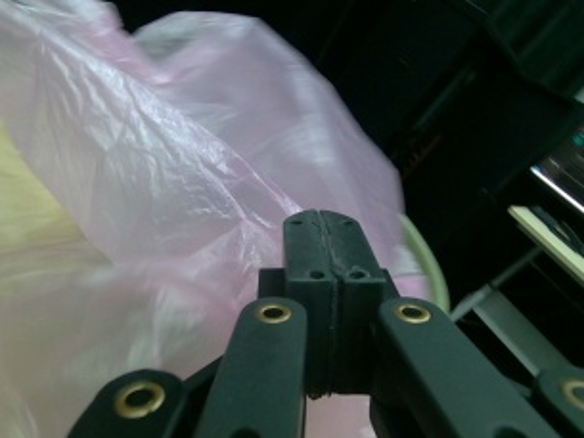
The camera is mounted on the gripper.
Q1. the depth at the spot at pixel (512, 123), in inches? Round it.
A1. 64 inches

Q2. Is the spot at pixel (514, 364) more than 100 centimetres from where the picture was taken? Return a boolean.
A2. true

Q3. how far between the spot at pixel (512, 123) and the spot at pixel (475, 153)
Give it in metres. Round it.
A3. 0.18 metres

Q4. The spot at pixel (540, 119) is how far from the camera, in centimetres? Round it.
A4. 151 centimetres

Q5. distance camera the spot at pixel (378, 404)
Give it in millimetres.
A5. 79 millimetres

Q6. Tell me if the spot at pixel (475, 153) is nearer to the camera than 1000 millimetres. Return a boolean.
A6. false

